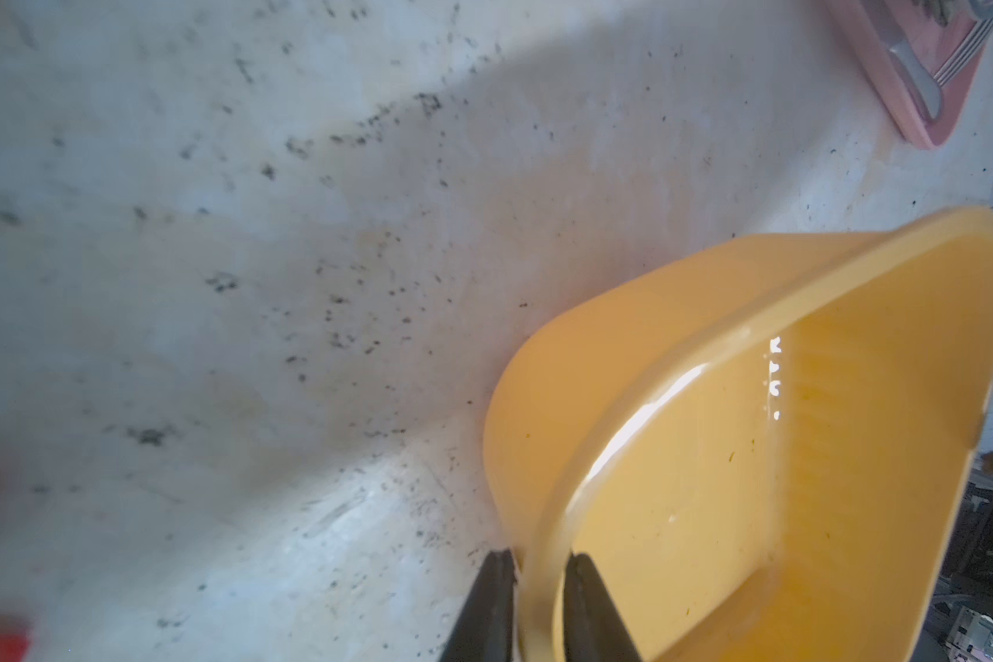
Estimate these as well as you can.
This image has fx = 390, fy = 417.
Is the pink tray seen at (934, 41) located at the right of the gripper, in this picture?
Yes
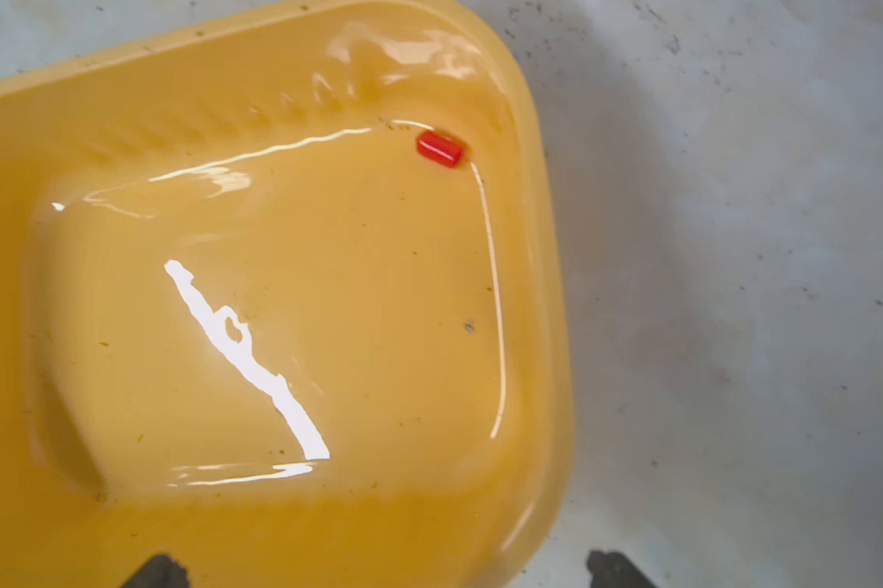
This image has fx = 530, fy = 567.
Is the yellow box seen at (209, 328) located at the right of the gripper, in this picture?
No
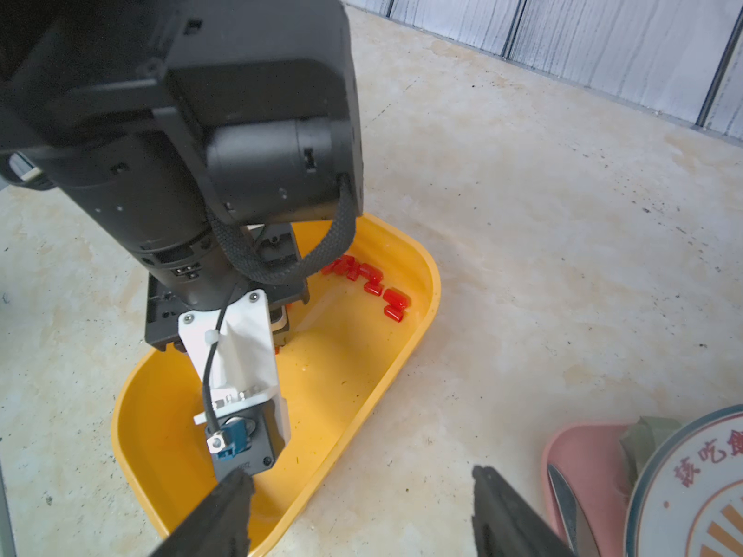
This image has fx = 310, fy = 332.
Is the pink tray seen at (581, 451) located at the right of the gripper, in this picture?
Yes
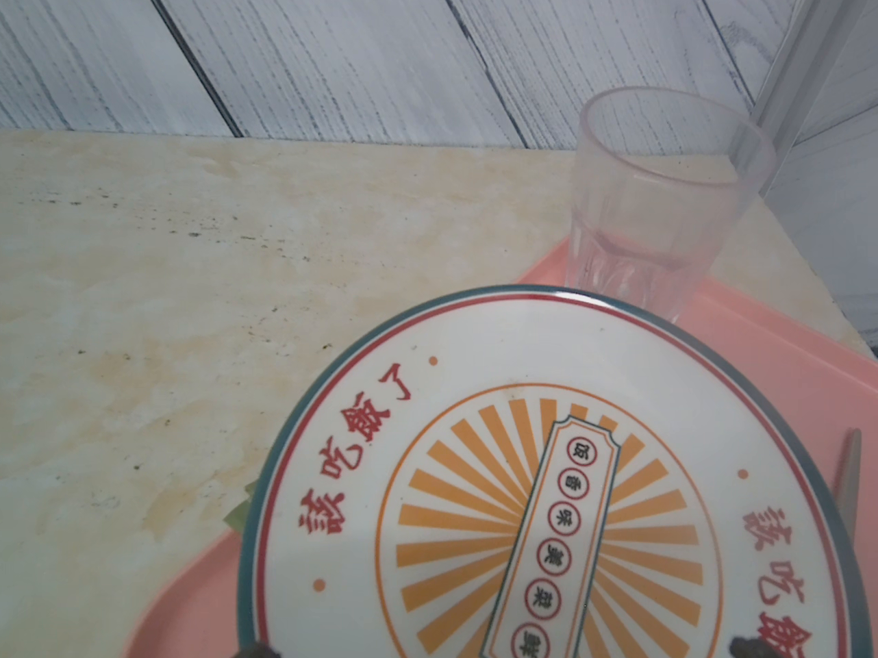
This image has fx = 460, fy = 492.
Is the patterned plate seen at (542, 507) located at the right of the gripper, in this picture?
Yes
